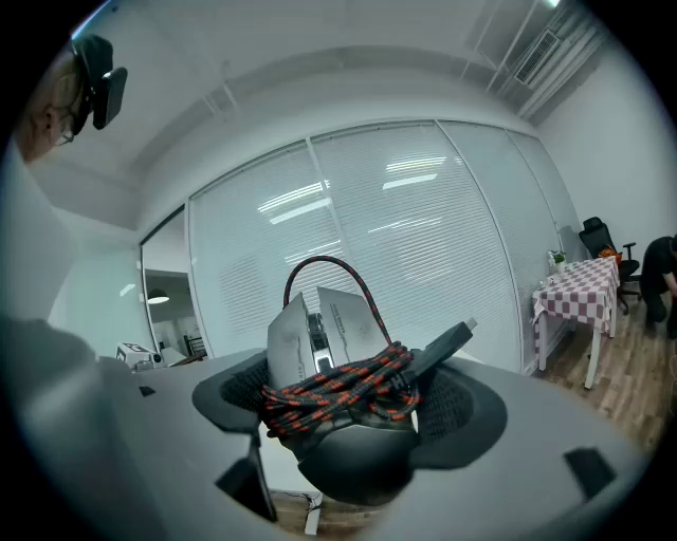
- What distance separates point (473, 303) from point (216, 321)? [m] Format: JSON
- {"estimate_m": 1.759}
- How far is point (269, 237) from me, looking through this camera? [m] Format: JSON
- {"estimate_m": 0.958}
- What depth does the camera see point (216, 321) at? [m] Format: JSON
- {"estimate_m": 0.917}
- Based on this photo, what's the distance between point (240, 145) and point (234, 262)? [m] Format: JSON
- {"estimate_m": 1.025}
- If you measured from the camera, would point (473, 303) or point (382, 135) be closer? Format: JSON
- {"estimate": "point (473, 303)"}
